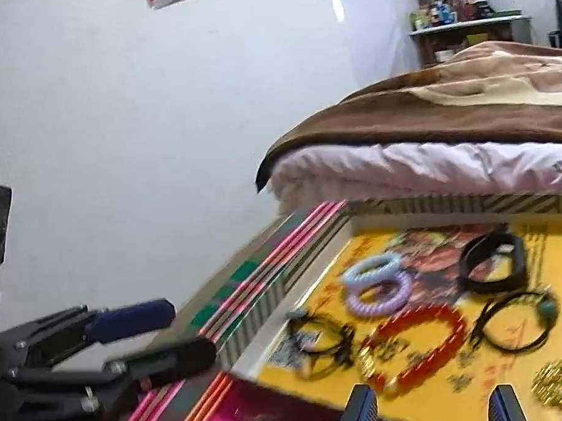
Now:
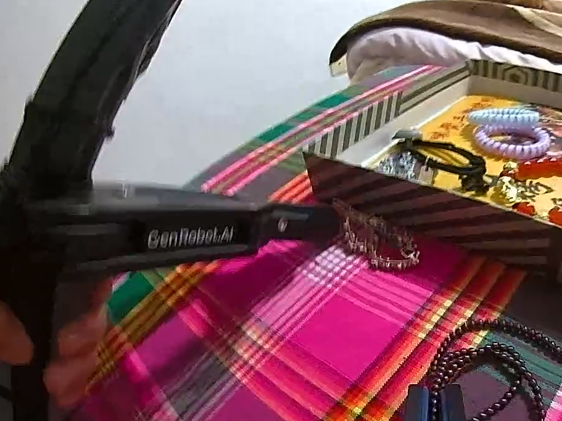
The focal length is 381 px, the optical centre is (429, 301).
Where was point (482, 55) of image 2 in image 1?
[383, 158]
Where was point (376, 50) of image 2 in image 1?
[292, 173]
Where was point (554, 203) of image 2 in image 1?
[408, 360]
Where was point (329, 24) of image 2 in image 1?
[254, 142]
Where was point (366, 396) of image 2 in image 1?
out of view
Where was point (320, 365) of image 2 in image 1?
out of view
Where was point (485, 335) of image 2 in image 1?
out of view
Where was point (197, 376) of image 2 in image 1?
out of view
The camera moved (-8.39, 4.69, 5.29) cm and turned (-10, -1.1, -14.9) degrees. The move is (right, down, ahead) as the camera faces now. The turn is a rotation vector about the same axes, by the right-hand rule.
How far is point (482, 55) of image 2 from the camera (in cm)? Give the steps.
In image 1: (383, 158)
Lens distortion: too large to triangulate
Estimated depth ~ 59.6 cm
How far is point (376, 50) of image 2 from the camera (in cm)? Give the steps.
In image 1: (292, 173)
Lens distortion: too large to triangulate
Estimated depth ~ 69.1 cm
